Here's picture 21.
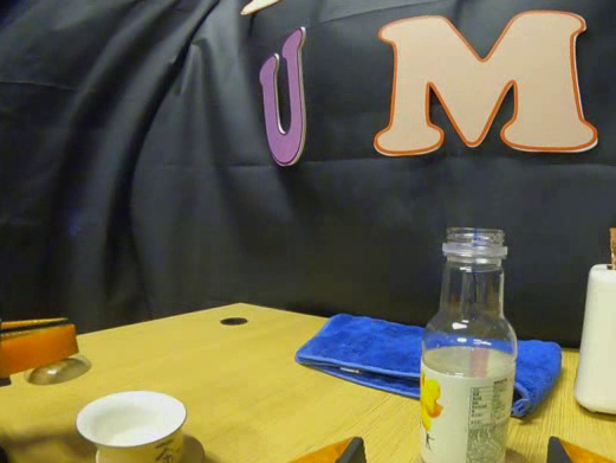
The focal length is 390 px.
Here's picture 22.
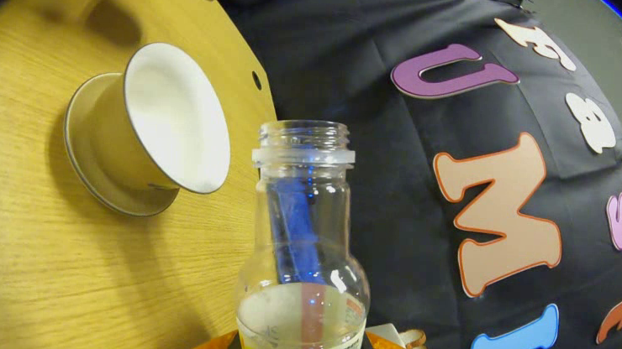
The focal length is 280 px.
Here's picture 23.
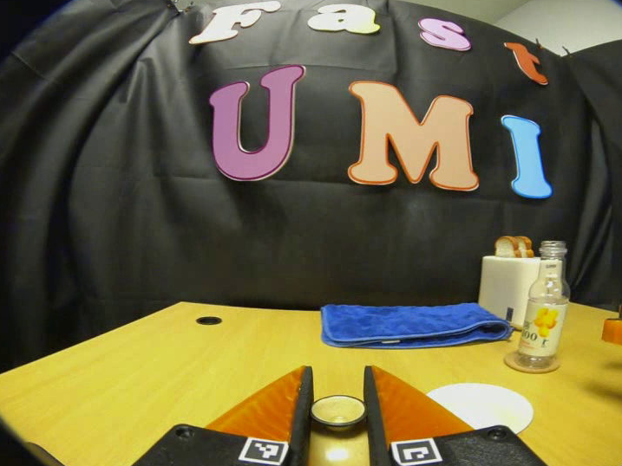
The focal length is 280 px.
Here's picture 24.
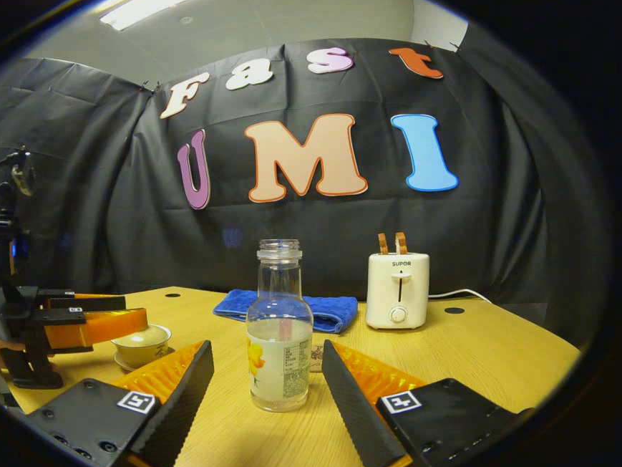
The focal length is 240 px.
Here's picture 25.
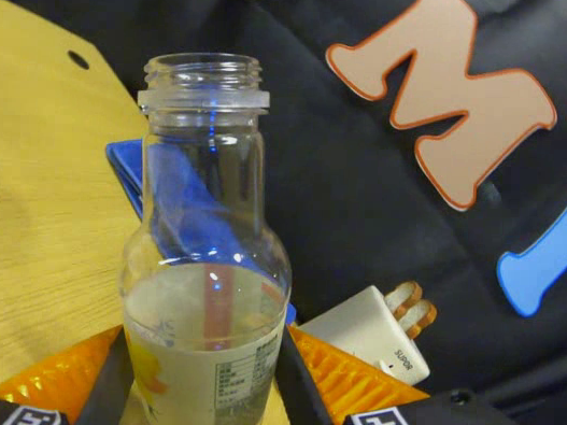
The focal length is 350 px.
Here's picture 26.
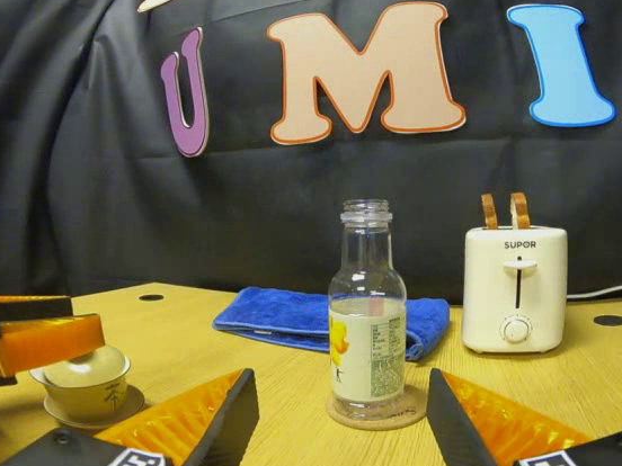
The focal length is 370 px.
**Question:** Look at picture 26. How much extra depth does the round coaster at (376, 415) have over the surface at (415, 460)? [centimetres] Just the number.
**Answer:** 6.2

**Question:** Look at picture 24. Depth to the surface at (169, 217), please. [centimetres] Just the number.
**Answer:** 81.8

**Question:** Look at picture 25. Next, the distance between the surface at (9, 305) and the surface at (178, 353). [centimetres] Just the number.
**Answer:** 17.3

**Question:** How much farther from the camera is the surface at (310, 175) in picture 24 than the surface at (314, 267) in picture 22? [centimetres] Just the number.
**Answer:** 61.3

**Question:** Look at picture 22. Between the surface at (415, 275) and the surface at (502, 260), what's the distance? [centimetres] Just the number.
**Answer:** 23.0

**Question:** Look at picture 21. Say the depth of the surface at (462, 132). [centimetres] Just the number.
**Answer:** 57.3

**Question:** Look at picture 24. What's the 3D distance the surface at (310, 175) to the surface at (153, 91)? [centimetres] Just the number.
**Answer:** 135.8

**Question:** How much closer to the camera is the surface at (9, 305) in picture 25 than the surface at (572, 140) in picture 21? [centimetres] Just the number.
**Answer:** 29.1

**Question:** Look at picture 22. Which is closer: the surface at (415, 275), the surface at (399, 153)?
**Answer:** surface at (415, 275)

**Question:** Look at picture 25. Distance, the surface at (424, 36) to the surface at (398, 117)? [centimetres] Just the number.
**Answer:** 19.2

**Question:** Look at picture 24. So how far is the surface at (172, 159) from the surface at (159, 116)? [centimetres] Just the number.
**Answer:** 41.7

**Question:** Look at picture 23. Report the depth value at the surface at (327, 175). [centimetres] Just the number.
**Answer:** 62.3

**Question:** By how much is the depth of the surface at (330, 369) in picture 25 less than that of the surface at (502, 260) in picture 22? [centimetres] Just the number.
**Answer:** 38.3

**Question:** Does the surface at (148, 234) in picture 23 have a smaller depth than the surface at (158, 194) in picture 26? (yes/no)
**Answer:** Yes

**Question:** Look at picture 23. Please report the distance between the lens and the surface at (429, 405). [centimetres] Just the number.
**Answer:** 8.9

